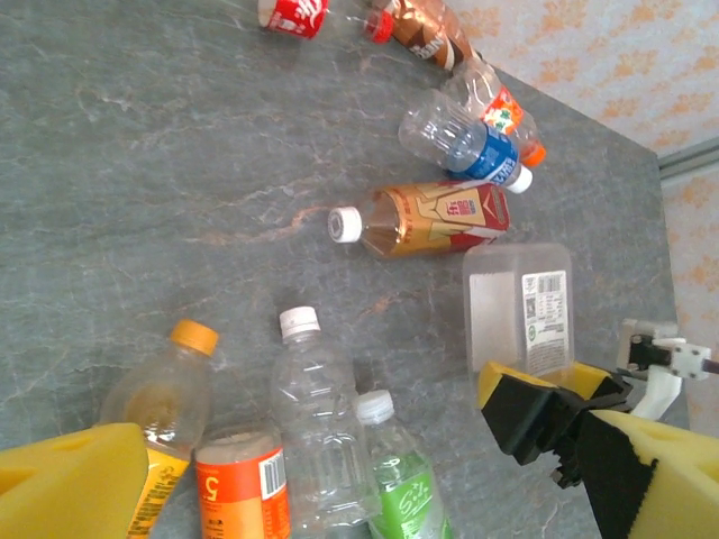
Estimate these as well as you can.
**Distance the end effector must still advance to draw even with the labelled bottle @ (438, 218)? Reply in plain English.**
I'd say 31 cm.

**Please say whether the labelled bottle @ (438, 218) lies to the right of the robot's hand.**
Yes

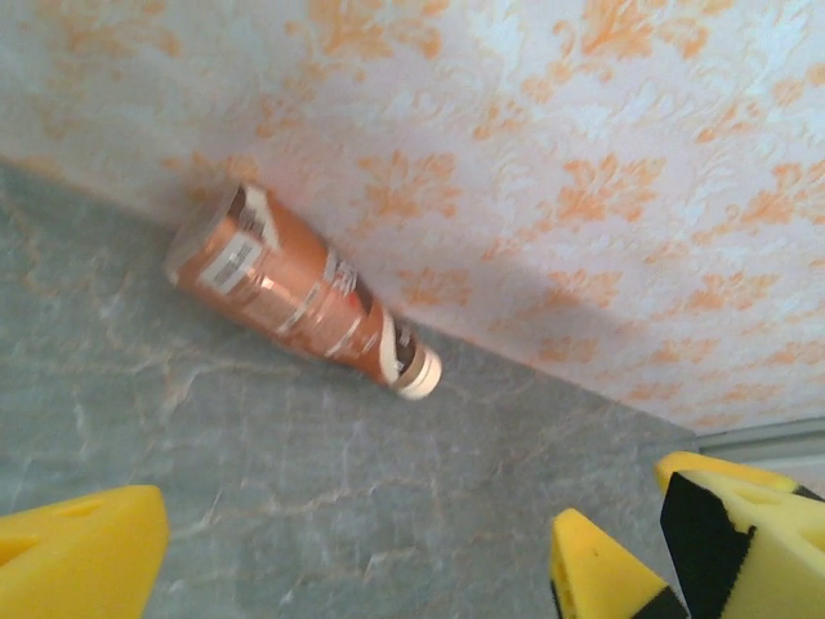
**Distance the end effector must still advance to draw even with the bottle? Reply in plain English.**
I'd say 14 cm.

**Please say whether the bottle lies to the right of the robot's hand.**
No

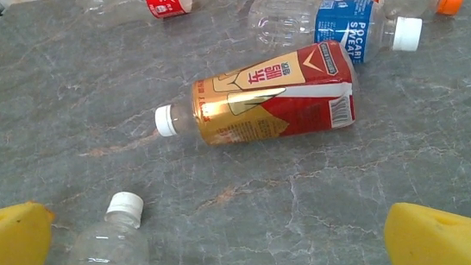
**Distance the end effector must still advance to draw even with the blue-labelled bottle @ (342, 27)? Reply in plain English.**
I'd say 23 cm.

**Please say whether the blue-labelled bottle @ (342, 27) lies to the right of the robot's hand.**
Yes

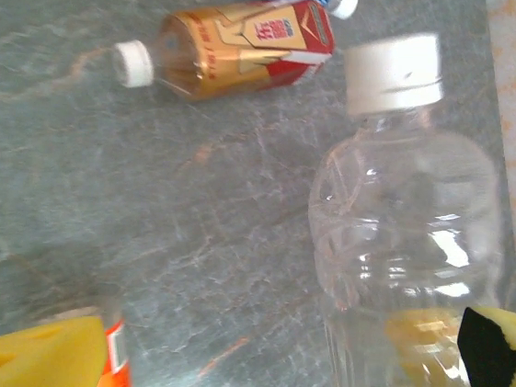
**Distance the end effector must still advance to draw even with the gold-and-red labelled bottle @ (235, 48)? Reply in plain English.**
I'd say 22 cm.

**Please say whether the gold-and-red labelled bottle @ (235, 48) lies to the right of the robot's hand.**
No

